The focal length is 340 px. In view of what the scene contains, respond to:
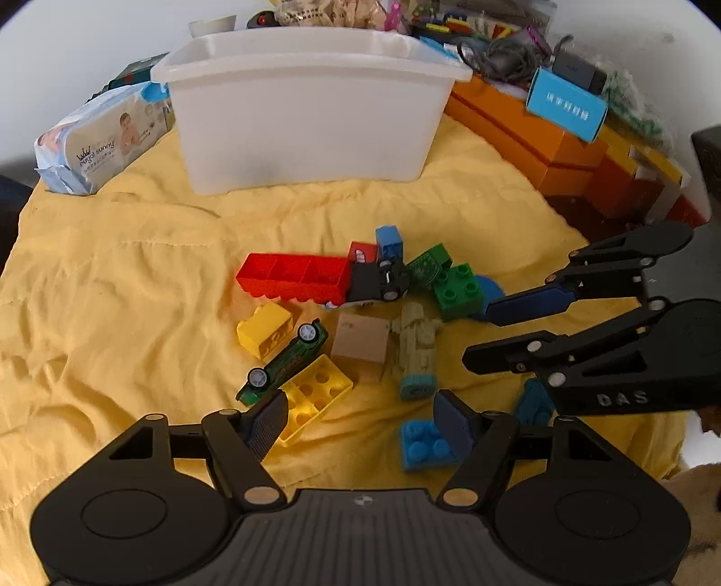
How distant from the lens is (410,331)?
0.670 ft

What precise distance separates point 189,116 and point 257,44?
166 mm

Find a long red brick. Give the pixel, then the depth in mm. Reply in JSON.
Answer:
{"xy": [293, 277], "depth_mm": 211}

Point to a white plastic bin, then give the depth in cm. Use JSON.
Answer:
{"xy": [306, 107], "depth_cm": 23.6}

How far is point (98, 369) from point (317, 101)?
0.854 feet

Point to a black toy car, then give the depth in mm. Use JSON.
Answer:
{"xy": [376, 283], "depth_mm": 224}

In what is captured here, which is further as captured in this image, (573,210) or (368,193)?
(573,210)

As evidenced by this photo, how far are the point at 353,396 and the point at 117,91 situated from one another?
1.445 feet

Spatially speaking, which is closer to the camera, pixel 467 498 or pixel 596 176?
pixel 467 498

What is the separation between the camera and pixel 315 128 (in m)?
0.26

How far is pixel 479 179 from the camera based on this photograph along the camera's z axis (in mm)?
349

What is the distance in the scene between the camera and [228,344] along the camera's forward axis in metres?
0.20

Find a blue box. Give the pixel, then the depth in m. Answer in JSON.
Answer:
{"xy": [565, 105], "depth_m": 0.293}

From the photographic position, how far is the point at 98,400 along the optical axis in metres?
0.16

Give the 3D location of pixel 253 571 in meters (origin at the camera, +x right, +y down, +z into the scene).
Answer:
(-0.016, 0.037, 0.037)

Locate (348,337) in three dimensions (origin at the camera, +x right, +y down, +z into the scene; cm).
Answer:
(-0.7, 1.0, 18.7)

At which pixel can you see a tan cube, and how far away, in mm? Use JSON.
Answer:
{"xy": [360, 345], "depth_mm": 185}

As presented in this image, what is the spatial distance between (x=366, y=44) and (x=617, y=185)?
398 mm

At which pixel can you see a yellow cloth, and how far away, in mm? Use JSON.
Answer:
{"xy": [112, 293], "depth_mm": 205}

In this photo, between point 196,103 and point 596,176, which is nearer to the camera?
point 196,103

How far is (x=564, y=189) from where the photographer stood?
39.3cm

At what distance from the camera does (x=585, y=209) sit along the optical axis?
0.40m

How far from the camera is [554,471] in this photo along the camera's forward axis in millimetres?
63
